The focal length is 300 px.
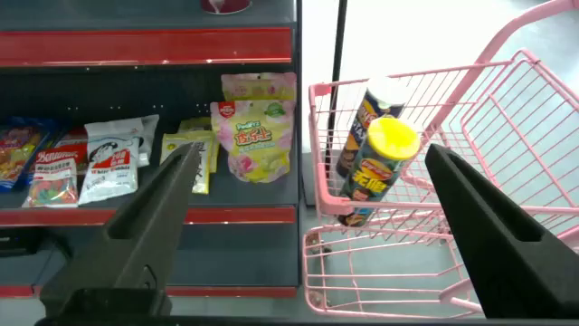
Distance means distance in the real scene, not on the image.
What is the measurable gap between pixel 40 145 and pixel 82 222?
0.260 m

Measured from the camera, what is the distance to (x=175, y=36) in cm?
35.9

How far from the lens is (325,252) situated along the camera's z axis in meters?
1.071

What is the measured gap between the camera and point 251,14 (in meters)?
0.370

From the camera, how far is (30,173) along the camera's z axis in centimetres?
73.5

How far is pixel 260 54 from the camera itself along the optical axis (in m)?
0.368

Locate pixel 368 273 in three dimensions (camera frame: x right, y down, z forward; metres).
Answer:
(0.287, 0.398, 1.063)

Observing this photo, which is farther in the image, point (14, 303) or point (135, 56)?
point (14, 303)

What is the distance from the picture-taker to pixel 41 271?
98.2 cm

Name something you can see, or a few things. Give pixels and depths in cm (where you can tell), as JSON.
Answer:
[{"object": "blue white-lidded can", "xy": [365, 125]}, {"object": "dark yellow-lidded can", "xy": [378, 168], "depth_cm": 40.6}]

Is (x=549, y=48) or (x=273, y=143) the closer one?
(x=273, y=143)

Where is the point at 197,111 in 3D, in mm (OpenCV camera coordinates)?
(-254, -142, 830)

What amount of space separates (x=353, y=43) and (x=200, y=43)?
2.149 metres

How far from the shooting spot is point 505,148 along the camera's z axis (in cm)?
145.7

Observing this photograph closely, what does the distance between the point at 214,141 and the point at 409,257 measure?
837mm

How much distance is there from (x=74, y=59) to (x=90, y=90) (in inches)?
18.79

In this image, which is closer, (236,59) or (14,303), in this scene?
(236,59)

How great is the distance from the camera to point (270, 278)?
945 millimetres
